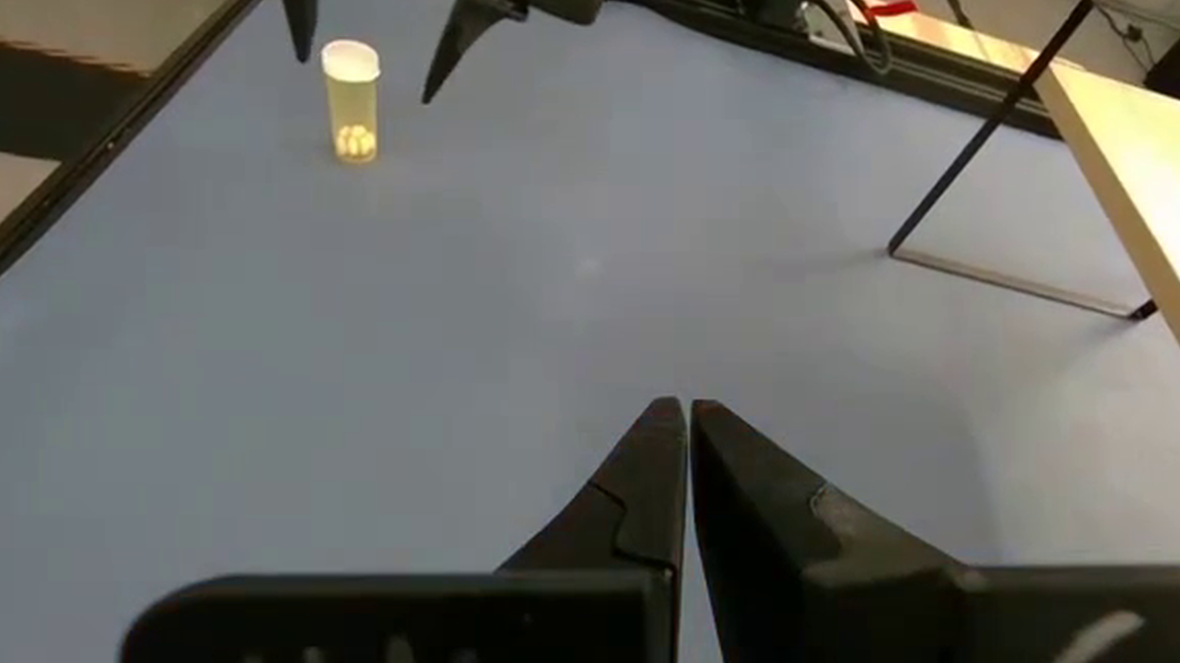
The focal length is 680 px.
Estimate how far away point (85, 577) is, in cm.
22.7
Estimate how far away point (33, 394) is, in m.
0.258
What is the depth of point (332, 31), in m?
0.443
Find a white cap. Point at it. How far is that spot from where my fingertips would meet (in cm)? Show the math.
Where the fingertips would meet: pixel (702, 439), depth ≈ 10.9 cm
White cap: pixel (349, 58), depth ≈ 33.6 cm
Forward = object depth - fingertip depth = 33.6 - 10.9 = 22.7 cm
Right of the fingertips ≈ -15.5 cm
Down from the fingertips ≈ -15.2 cm
Total distance = sqrt(forward^2 + right^2 + down^2) = sqrt(22.7^2 + (-15.5)^2 + (-15.2)^2) = 31.4 cm
